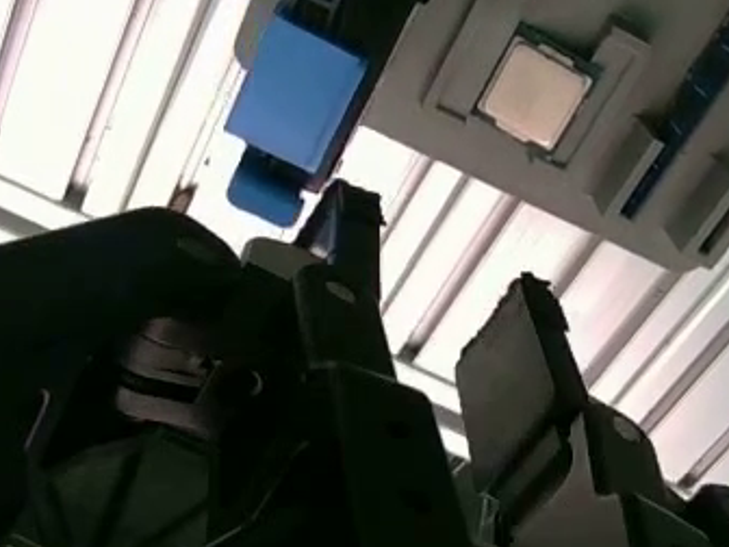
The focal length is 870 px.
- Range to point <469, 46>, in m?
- Approximately 0.313 metres.
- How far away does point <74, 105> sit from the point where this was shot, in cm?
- 34.7 centimetres or so.
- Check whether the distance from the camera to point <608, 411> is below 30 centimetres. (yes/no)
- Yes
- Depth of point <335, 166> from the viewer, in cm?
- About 18.8 centimetres.
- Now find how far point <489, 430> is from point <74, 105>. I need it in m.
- It comes to 0.267 metres.
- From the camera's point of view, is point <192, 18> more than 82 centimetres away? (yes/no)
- No
